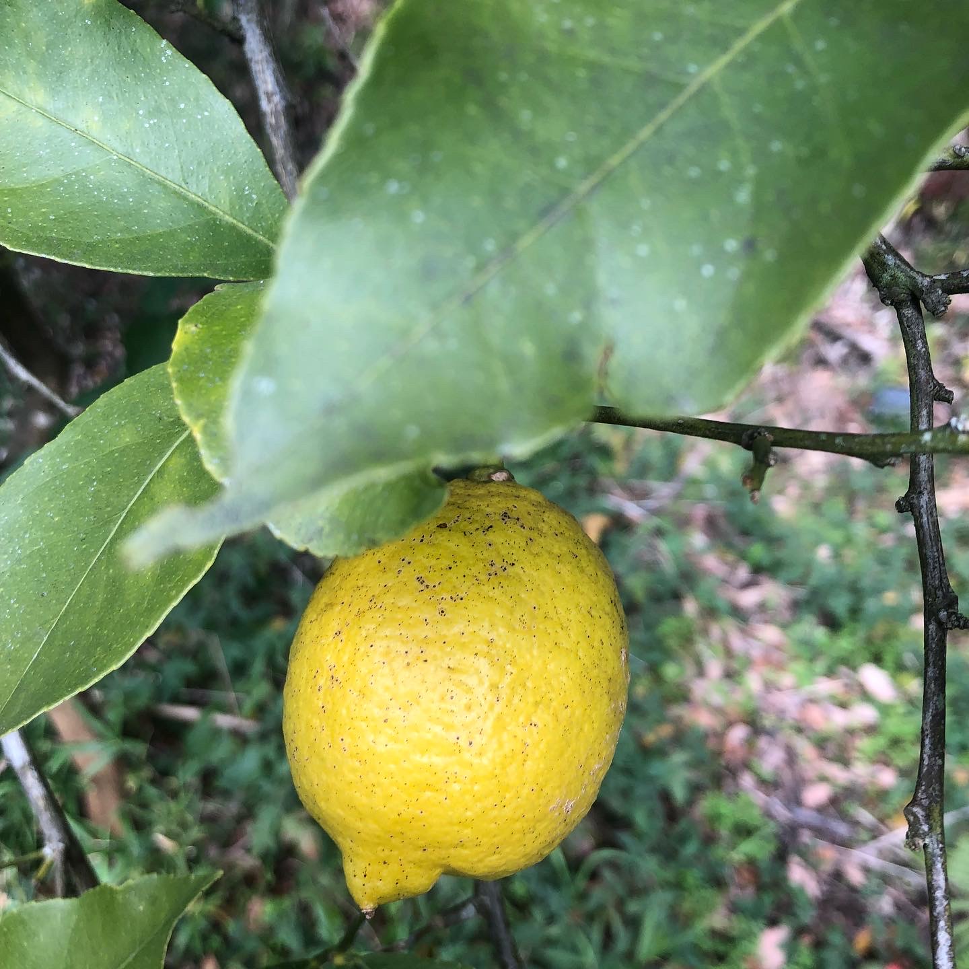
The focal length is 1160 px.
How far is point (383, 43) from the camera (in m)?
0.181
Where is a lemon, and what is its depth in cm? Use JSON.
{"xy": [457, 693], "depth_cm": 24.7}
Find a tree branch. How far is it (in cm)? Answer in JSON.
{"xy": [933, 593], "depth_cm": 25.2}
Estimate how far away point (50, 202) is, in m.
0.260
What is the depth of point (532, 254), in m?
0.179
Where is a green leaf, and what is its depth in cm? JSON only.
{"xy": [206, 418], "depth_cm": 22.2}
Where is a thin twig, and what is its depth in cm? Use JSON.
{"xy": [875, 863], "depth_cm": 71.7}
